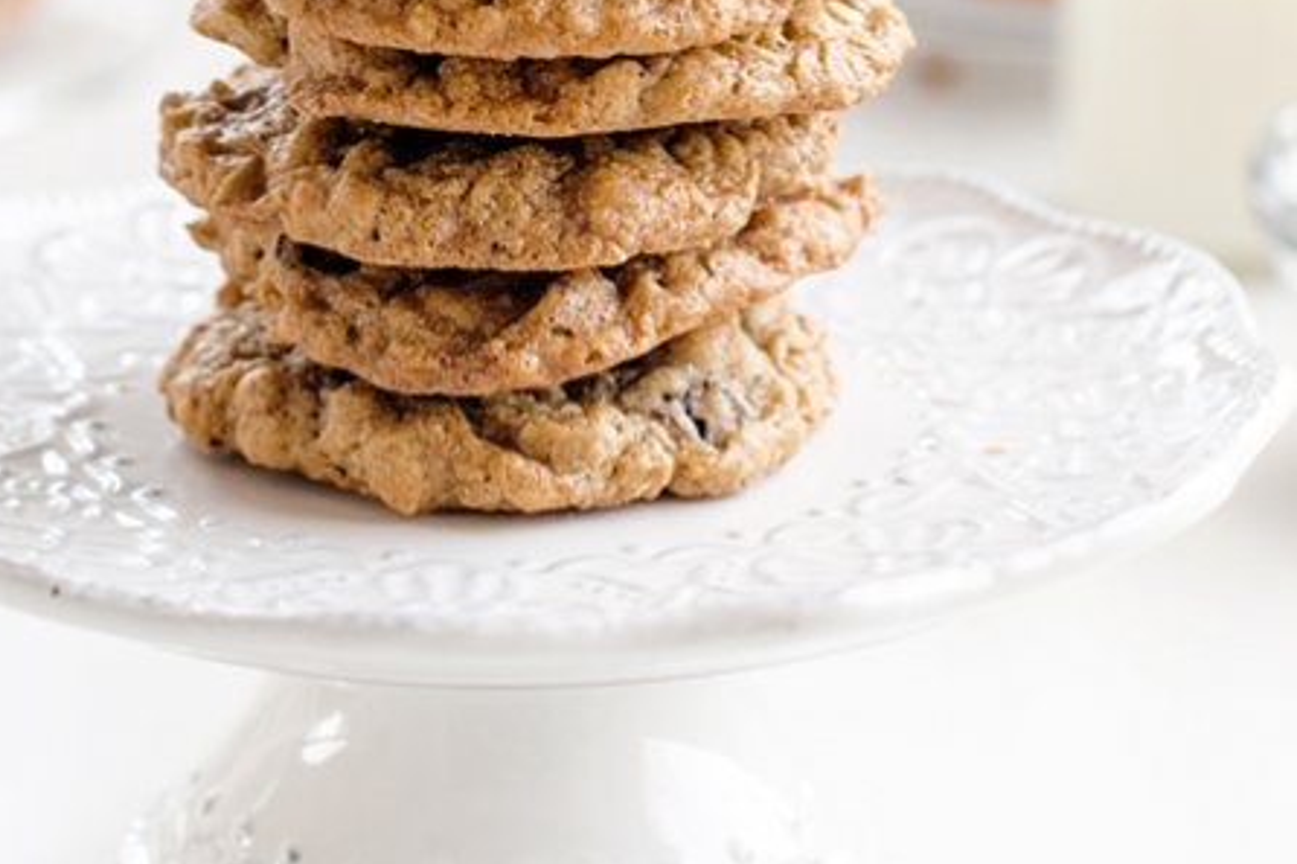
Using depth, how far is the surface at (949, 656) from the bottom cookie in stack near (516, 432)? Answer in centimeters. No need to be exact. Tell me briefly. My estimate is 13 centimetres.
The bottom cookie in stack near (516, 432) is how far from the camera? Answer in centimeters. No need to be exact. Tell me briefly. About 55 centimetres from the camera.
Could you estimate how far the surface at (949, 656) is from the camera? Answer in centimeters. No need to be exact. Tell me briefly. Around 66 centimetres.
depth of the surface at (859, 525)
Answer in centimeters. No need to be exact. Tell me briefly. Close to 54 centimetres.
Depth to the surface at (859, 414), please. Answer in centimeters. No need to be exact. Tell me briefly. It's roughly 58 centimetres from the lens.
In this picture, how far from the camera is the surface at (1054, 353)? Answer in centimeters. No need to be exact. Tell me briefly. Looks like 60 centimetres.
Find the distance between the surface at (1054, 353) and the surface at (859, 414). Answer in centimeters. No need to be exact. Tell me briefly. It comes to 3 centimetres.
